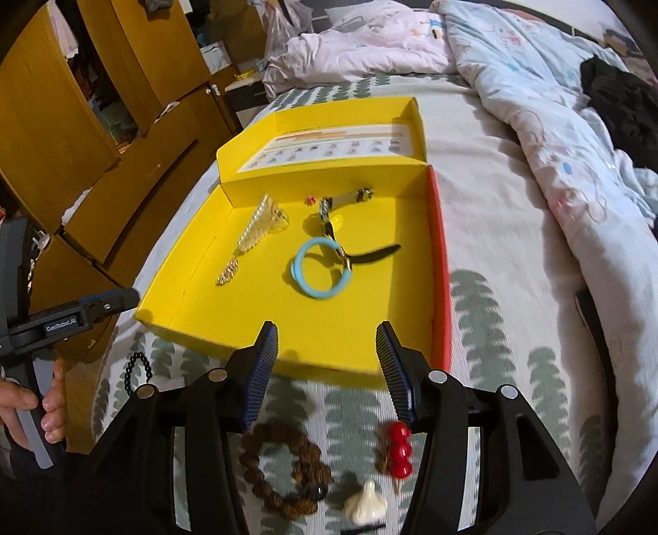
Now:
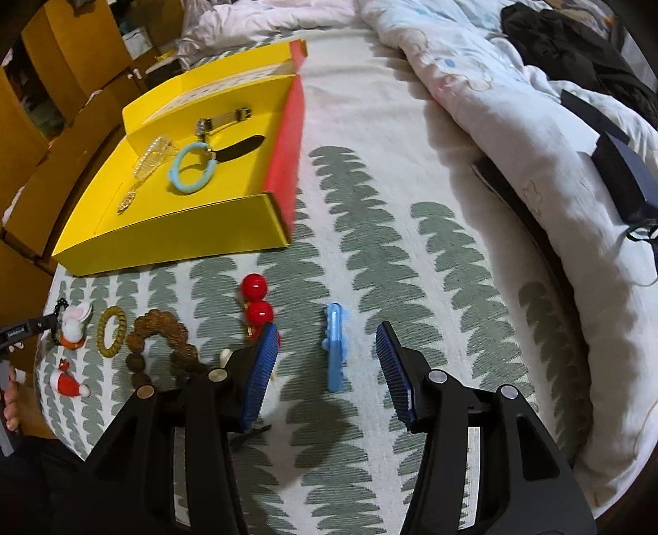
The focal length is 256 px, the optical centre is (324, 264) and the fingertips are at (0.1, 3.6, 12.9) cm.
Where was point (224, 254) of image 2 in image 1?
[366, 388]
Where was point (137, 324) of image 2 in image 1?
[257, 430]
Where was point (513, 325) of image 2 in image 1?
[570, 454]
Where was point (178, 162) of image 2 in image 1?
[302, 257]
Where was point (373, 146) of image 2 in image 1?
[500, 272]
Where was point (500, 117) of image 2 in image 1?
[612, 265]
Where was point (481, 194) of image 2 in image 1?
[577, 332]
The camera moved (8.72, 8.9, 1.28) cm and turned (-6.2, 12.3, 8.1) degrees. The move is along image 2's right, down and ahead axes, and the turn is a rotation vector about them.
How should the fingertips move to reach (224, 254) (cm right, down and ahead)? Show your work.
Same point in image 1: (366, 388)
Lens distortion: too large to triangulate
Estimated depth ≈ 19.9 cm
Right of the camera ≈ -8.2 cm
Down from the camera ≈ -0.8 cm
From the fingertips = (right, down, depth) − fingertips = (-8.2, -0.8, 19.9) − (0.1, 3.6, 12.9) = (-8.3, -4.4, 7.0) cm
Is that point where the fingertips would close? no
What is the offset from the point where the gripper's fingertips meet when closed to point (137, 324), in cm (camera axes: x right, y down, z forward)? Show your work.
Same point in image 1: (257, 430)
Lens distortion: too large to triangulate
Estimated depth ≈ 17.9 cm
Right of the camera ≈ -16.8 cm
Down from the camera ≈ 5.4 cm
From the fingertips = (right, down, depth) − fingertips = (-16.8, 5.4, 17.9) − (0.1, 3.6, 12.9) = (-16.9, 1.8, 5.0) cm
Is that point where the fingertips would close? no
